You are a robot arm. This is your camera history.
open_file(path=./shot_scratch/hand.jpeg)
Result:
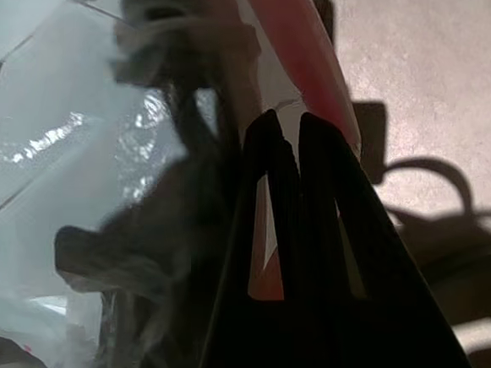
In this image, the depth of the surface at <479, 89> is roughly 0.357 m.
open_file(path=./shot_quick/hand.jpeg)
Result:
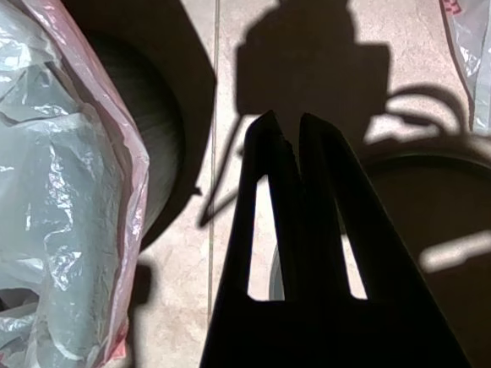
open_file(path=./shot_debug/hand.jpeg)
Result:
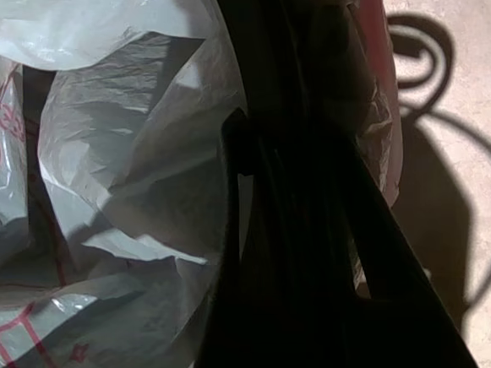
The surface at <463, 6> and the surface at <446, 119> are 0.080 m apart.
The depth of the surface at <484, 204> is 0.415 m.
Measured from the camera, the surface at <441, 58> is 0.378 m away.
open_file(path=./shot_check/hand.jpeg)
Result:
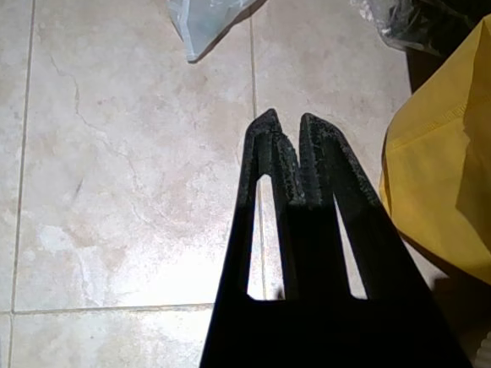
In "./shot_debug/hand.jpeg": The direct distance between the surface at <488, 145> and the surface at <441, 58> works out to 0.076 m.
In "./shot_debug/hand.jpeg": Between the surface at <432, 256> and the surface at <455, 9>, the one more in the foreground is the surface at <455, 9>.
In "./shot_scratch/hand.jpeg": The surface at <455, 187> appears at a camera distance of 0.368 m.
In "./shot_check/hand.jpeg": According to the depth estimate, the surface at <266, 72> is 0.734 m from the camera.
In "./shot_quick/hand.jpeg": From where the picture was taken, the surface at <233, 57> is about 0.462 m away.
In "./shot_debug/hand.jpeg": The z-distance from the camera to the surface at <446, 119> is 0.393 m.
